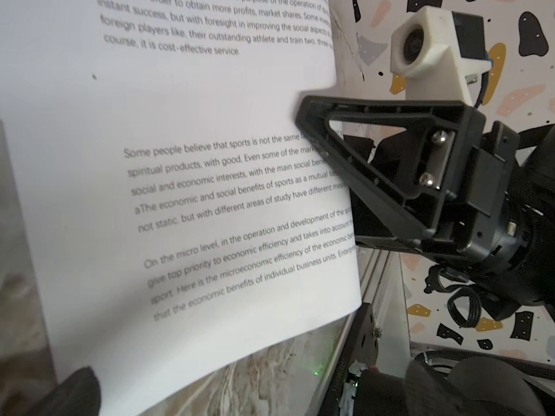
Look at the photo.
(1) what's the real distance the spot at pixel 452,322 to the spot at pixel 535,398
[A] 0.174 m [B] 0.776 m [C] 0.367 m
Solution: [C]
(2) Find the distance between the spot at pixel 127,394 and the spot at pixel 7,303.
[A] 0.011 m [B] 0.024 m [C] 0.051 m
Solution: [C]
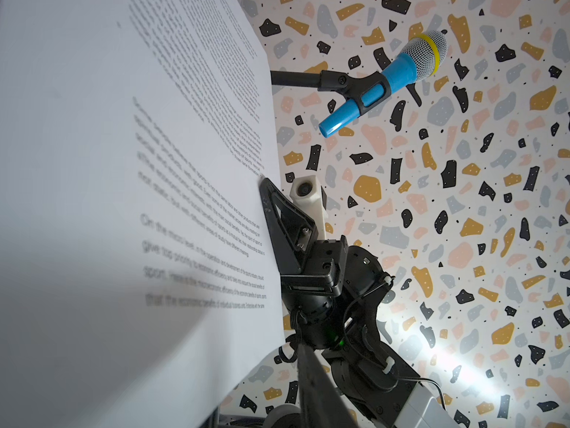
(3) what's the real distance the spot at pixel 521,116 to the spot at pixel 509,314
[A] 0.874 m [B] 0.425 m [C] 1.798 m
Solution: [B]
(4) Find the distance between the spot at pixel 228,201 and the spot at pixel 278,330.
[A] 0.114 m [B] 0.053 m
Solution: [A]
